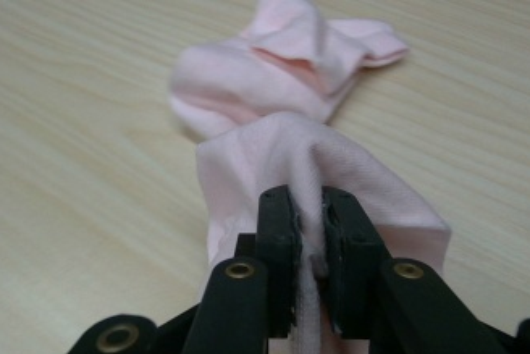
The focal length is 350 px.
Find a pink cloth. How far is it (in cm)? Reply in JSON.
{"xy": [280, 68], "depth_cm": 18.4}
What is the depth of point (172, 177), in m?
0.195
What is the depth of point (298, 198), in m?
0.097
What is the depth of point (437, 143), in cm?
18.7
